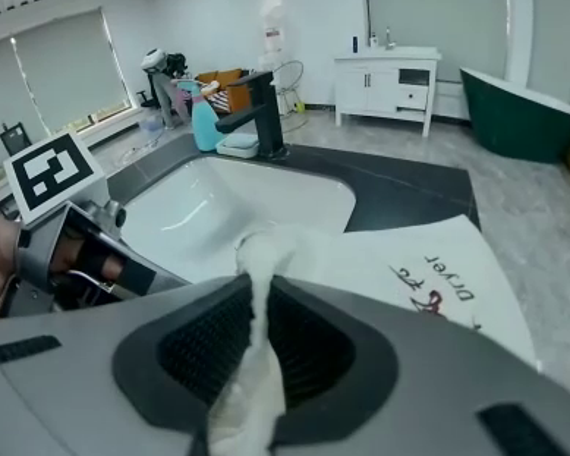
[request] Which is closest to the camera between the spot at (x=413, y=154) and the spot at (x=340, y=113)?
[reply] The spot at (x=413, y=154)
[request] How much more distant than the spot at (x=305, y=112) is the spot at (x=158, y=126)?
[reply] 0.41 m
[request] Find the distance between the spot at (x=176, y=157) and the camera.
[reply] 0.54 m
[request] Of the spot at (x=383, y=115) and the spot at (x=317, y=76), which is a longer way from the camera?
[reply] The spot at (x=317, y=76)
